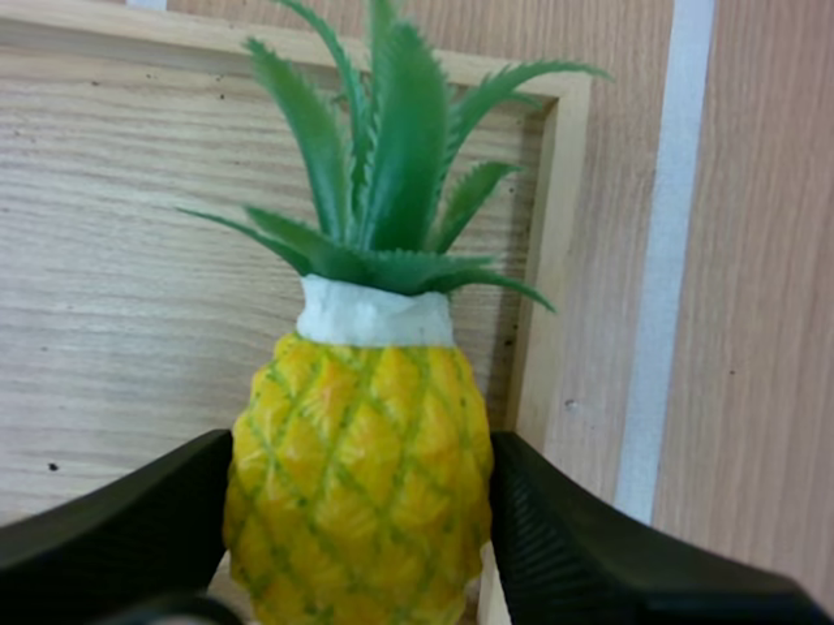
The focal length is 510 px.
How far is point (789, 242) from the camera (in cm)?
15.0
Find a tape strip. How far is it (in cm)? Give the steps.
Location: (667, 261)
Edge pixels: (645, 258), (684, 262)
Size in pixels = √((684 − 645)² + (262 − 258)²) = 39 px
Real size ≈ 1.2 cm
Distance = focal length × real size ÷ size in pixels = 510 × 1.2 ÷ 39 = 15.7 cm
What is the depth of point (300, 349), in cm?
9.5
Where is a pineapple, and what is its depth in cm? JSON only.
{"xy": [359, 456], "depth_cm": 8.5}
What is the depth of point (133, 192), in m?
0.143
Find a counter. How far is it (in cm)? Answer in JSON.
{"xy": [762, 326], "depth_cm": 15.1}
